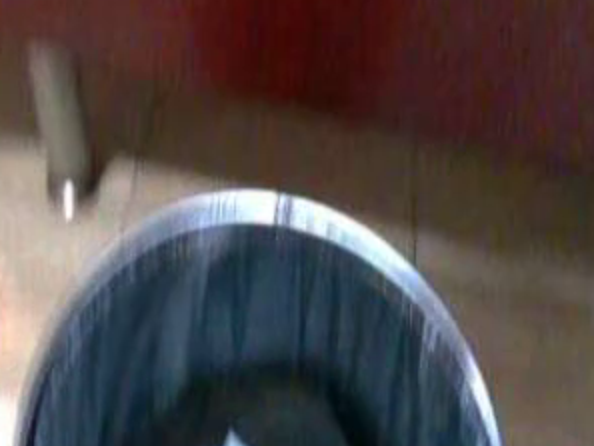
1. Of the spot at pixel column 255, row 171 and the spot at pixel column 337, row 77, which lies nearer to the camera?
The spot at pixel column 337, row 77
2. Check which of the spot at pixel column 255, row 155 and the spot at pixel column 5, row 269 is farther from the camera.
The spot at pixel column 255, row 155
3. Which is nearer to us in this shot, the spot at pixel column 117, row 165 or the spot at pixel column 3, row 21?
The spot at pixel column 3, row 21
